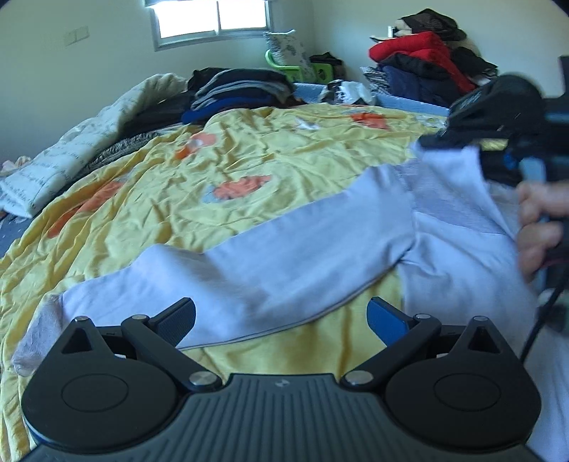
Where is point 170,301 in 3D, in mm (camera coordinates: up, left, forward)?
(-51, 86, 191)

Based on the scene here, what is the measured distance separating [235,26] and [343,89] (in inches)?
66.88

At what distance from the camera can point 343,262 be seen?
0.210 m

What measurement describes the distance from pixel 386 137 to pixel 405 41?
1.312 metres

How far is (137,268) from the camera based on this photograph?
8.51 inches

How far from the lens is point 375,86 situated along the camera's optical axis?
1.379 metres

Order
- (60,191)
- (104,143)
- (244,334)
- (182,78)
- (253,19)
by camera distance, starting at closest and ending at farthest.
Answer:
(244,334), (60,191), (104,143), (182,78), (253,19)

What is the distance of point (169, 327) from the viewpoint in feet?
0.330

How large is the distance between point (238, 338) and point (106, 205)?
1.078ft

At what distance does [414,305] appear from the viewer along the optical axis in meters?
0.173

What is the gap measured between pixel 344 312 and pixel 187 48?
2126 millimetres

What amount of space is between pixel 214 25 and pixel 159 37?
1.550 feet

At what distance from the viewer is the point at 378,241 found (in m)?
0.222

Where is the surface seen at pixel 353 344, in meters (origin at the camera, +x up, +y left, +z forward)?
(-0.072, -0.048, 0.163)

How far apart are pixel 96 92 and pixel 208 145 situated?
158.4cm

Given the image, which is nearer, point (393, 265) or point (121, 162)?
point (393, 265)

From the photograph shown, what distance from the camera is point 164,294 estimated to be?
196 millimetres

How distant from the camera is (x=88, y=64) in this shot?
1112 millimetres

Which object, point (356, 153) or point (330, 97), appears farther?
point (330, 97)

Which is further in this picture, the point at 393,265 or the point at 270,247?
the point at 270,247

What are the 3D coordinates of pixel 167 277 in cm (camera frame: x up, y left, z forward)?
(-3.4, 9.2, 20.0)

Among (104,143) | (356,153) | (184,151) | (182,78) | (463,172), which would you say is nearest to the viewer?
(463,172)

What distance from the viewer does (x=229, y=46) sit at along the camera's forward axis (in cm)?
173.1
